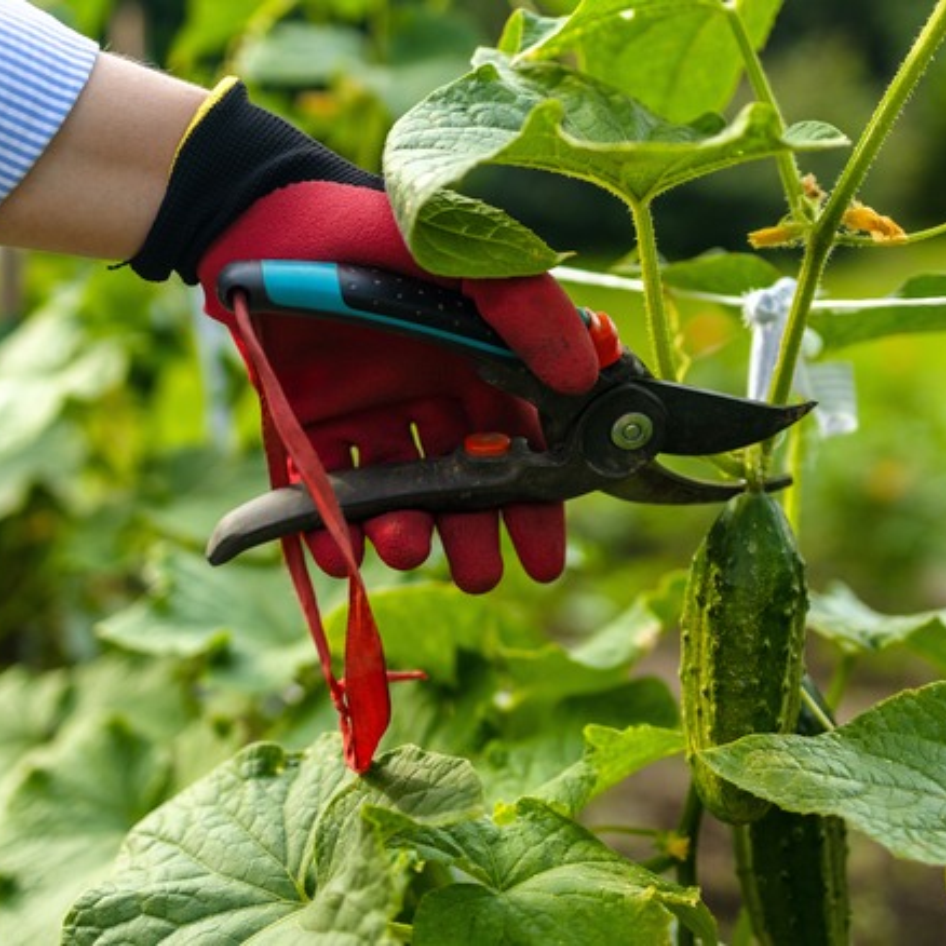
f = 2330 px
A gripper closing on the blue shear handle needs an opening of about 18 mm.
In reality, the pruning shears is 55 mm wide.
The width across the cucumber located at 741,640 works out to 40 mm.
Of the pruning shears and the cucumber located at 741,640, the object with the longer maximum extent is the pruning shears.
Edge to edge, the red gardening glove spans 115 mm.
